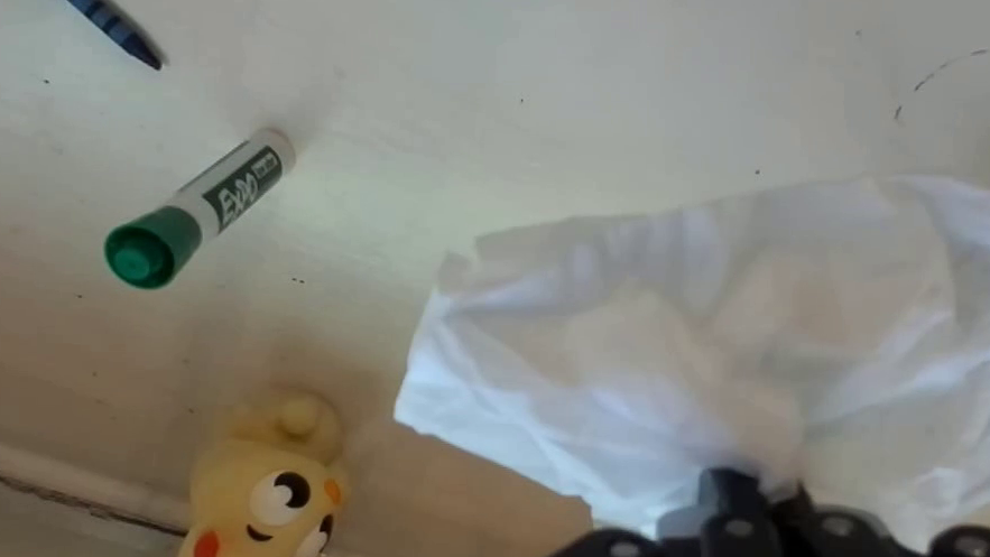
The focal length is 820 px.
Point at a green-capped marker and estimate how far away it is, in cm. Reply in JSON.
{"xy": [151, 245], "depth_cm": 22.6}
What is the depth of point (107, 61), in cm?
30.8
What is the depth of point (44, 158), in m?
0.33
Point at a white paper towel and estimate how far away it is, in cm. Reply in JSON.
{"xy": [854, 337], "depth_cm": 14.3}
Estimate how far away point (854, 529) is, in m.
0.13
